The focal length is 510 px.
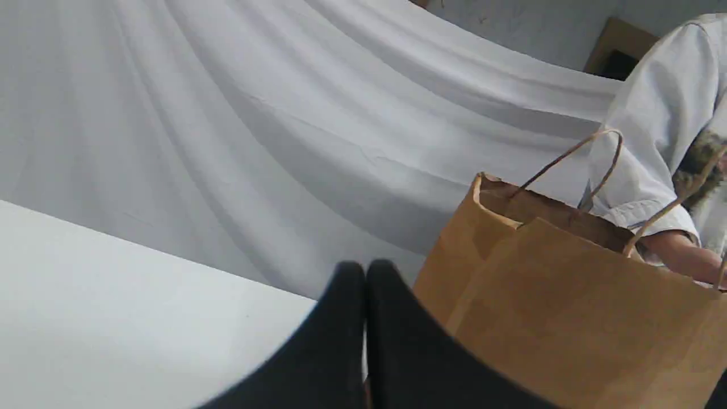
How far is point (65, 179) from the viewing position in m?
1.068

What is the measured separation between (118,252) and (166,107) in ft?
1.637

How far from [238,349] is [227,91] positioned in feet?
2.204

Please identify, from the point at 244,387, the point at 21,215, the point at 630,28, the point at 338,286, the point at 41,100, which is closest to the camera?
the point at 244,387

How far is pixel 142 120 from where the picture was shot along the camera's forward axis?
1.058 m

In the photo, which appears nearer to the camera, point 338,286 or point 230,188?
point 338,286

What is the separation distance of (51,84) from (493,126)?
38.68 inches

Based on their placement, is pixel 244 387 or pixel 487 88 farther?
pixel 487 88

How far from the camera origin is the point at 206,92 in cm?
107.3

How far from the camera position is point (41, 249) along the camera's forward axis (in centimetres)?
56.8

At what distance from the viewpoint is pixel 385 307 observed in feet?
0.305

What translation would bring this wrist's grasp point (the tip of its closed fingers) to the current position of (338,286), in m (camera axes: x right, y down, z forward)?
(-0.005, -0.007, -0.021)

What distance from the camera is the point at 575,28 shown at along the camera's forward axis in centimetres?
300.1

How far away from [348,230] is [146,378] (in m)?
0.840

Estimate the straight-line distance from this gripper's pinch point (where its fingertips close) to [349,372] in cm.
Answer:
5.1

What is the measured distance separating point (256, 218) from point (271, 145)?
0.566 feet

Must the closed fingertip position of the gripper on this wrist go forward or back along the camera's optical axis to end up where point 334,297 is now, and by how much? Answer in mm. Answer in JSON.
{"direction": "back", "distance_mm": 24}

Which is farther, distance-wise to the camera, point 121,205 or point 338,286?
point 121,205

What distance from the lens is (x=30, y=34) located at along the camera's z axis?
99.2 centimetres

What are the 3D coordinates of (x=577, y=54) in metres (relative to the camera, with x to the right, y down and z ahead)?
(1.290, -0.703, 3.025)

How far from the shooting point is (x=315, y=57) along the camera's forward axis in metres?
1.139

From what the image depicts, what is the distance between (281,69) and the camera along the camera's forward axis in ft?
3.632

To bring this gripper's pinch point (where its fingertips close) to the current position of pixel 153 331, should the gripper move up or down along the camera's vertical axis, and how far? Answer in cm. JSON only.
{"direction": "down", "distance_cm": 12.5}

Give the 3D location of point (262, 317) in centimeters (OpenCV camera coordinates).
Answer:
(-11.3, 17.0, 60.9)

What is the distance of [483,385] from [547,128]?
1319 millimetres

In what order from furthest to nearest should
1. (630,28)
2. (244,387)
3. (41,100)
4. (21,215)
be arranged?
(630,28)
(41,100)
(21,215)
(244,387)

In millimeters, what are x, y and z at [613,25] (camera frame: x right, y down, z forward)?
(1508, -879, 3037)
